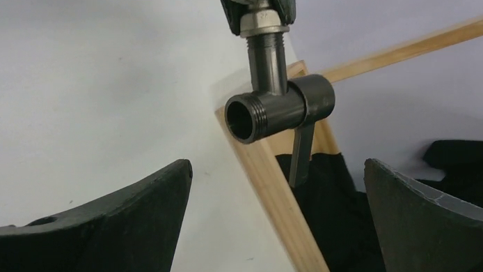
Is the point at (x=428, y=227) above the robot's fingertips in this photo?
no

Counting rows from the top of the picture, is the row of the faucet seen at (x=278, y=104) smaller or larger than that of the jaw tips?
smaller

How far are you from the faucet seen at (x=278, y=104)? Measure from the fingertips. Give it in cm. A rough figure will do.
3 centimetres

